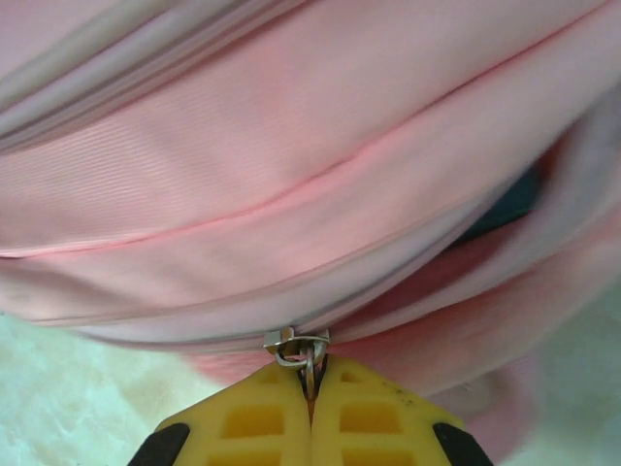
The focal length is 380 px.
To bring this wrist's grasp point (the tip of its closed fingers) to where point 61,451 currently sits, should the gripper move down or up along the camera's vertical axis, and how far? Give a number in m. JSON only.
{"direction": "down", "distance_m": 0.068}

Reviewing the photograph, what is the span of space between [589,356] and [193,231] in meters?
0.138

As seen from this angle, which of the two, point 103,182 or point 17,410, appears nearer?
point 103,182

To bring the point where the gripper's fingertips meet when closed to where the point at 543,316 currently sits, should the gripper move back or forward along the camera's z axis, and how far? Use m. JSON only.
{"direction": "forward", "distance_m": 0.038}

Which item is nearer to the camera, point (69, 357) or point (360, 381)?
point (360, 381)

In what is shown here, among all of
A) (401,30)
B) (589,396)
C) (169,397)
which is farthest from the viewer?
(169,397)

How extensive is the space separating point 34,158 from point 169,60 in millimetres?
34

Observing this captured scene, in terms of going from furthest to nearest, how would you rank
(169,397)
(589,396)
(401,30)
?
(169,397) → (589,396) → (401,30)

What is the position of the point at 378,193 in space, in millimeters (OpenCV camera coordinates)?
(14, -9, 76)

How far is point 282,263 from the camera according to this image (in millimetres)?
82

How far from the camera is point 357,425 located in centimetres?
7.1

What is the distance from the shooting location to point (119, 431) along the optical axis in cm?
17.5

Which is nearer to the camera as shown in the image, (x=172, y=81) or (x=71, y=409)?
(x=172, y=81)

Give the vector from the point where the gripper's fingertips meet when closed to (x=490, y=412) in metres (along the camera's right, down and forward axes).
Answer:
(0.064, 0.027, 0.042)

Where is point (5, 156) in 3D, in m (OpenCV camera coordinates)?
(-0.059, -0.016, 0.073)

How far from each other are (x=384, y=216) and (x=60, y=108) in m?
0.064

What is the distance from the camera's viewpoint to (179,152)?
0.235 feet

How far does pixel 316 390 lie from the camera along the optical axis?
0.246 feet

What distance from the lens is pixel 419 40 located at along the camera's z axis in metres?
0.064

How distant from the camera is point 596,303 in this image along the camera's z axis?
0.434 feet

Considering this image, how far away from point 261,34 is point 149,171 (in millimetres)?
33

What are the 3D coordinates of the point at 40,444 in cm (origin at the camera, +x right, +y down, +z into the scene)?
(-13.4, 10.2, 18.7)

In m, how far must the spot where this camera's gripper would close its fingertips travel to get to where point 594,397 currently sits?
0.104

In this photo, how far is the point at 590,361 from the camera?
0.130 metres

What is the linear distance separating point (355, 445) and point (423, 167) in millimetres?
51

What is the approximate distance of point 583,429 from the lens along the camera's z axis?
128 mm

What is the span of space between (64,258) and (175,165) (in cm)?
3.8
